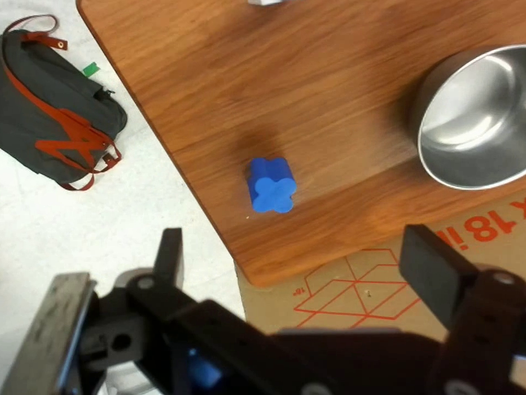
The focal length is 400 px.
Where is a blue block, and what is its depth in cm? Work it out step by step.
Position in the image: (273, 186)
Edge pixels: (272, 159), (272, 210)
Size in the image = 210 - 159 = 51 px
Physical size ~ 4.7 cm
Depth = focal length * physical size / size in the image = 400 * 4.7 / 51 = 36.9 cm
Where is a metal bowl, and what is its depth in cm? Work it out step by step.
Position in the image: (496, 117)
Edge pixels: (495, 49), (495, 186)
Size in the image = 186 - 49 = 137 px
Physical size ~ 11.2 cm
Depth = focal length * physical size / size in the image = 400 * 11.2 / 137 = 32.7 cm
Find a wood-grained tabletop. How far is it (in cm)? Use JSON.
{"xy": [353, 82], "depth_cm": 34.2}
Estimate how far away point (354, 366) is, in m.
0.085
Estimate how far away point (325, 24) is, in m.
0.318
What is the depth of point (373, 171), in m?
0.391
